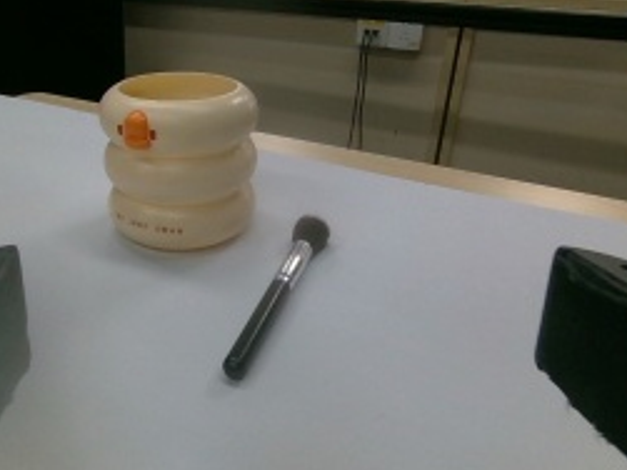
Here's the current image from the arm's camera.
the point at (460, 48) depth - 148.8 centimetres.
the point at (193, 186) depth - 32.5 centimetres.
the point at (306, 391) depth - 25.4 centimetres.
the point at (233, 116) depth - 32.2 centimetres.
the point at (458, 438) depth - 24.0 centimetres.
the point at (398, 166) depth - 57.4 centimetres.
